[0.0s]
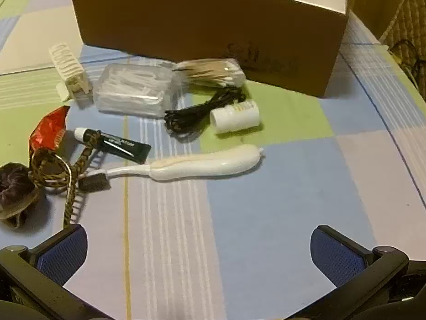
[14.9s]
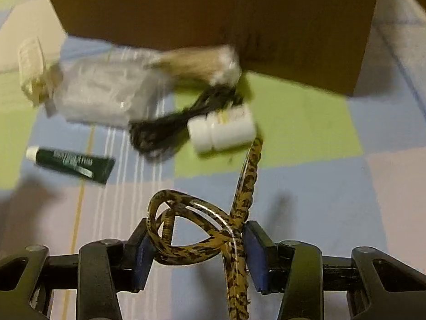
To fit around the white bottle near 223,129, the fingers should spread 3 cm.
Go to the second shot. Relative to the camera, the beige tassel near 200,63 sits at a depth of 28 cm.
